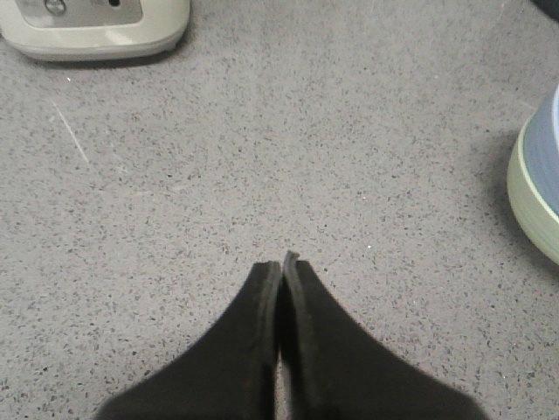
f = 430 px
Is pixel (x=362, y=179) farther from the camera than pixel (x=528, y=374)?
Yes.
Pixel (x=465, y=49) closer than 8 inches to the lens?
No.
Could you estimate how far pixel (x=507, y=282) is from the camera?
~11 inches.
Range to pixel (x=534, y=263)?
~11 inches.
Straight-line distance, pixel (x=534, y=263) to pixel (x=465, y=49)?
~9 inches.
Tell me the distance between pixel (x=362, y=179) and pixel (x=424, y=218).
~2 inches.
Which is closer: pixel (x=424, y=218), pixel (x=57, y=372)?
Pixel (x=57, y=372).
